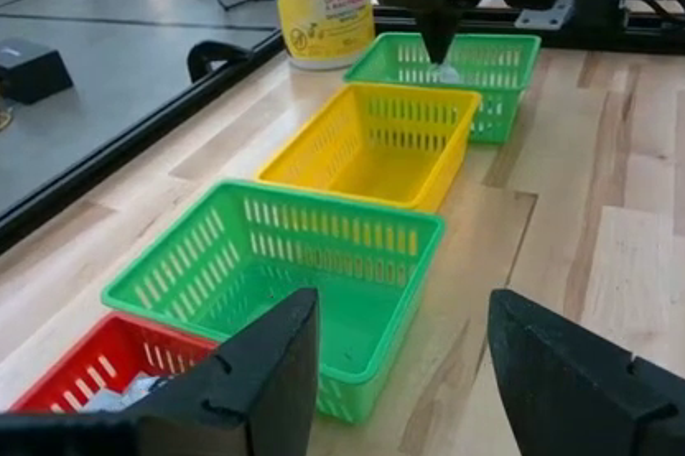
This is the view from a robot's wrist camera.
### The red plastic bin @ (130,344) is the destination. Which way should the yellow bin @ (376,152) be pushed: left or right?
left

### would the gripper's fingertips end up beyond the yellow bin @ (376,152) after going 53 cm forward? Return a boolean.
true

### In the frame, which way do you look from the yellow bin @ (376,152) to find the red plastic bin @ (130,344): down or up?
down

### With the camera as the reference point, is the red plastic bin @ (130,344) closer or farther than the yellow bin @ (376,152)?
closer

